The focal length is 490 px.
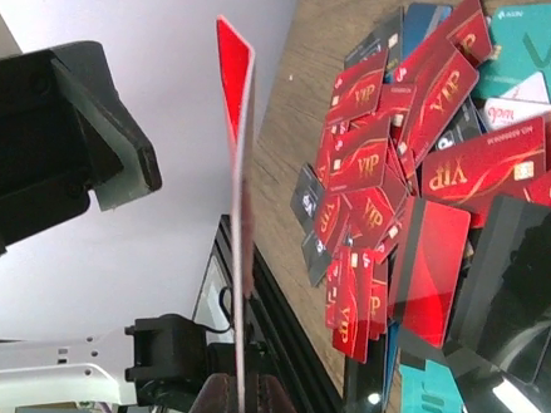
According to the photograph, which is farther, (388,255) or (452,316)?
(388,255)

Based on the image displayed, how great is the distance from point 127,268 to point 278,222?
0.326 metres

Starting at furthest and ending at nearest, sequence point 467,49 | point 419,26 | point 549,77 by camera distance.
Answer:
point 419,26
point 467,49
point 549,77

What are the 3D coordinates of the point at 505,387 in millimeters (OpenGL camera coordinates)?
(117, -93, -255)

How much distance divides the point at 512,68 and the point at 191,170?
509 mm

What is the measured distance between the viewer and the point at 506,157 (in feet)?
0.915

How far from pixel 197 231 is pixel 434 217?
0.520 metres

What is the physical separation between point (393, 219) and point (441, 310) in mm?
74

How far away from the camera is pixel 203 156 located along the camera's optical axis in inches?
28.59

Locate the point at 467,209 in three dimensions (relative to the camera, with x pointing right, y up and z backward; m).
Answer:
(0.111, -0.002, -0.295)

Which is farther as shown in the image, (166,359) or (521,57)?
(166,359)

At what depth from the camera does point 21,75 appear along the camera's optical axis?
17.6cm

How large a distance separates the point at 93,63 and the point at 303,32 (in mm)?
447

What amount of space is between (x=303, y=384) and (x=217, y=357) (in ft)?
0.307

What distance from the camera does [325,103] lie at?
505 mm

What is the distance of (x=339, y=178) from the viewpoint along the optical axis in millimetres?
435

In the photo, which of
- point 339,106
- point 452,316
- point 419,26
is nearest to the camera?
point 452,316

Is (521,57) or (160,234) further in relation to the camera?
(160,234)

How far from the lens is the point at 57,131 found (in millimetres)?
193

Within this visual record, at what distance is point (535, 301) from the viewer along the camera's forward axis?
0.813ft

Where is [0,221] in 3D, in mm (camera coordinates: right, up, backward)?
(-108, -6, -183)

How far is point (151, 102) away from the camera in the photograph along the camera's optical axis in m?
0.670

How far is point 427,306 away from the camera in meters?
0.313
